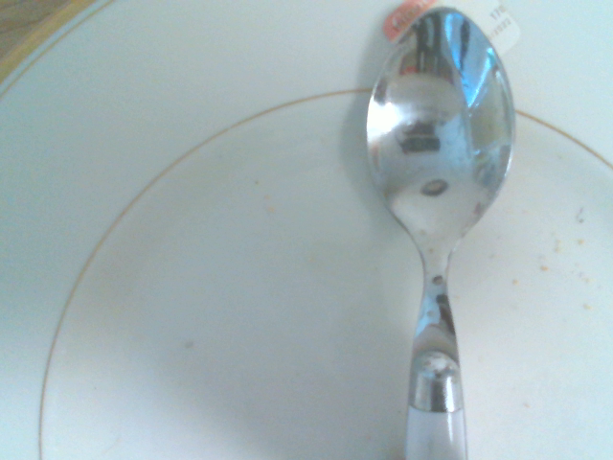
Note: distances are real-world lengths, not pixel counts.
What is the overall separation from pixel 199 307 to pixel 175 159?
0.133 feet

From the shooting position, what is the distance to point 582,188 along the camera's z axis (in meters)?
0.154

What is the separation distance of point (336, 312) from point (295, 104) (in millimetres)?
57

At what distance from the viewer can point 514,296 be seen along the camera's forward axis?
15.4cm

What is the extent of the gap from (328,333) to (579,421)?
6.9cm

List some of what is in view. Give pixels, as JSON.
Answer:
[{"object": "small white-handled metal spoon", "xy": [441, 205]}]

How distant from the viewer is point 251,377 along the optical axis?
0.156 m

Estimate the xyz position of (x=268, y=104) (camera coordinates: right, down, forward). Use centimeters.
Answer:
(-1.0, -3.2, 15.5)

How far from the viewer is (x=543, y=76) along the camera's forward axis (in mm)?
146

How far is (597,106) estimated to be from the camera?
5.77 inches

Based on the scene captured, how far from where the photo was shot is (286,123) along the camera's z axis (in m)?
0.156

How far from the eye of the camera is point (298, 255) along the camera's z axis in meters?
0.158

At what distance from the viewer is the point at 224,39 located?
15.2 centimetres

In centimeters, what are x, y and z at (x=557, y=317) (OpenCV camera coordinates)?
(6.5, 2.4, 15.3)
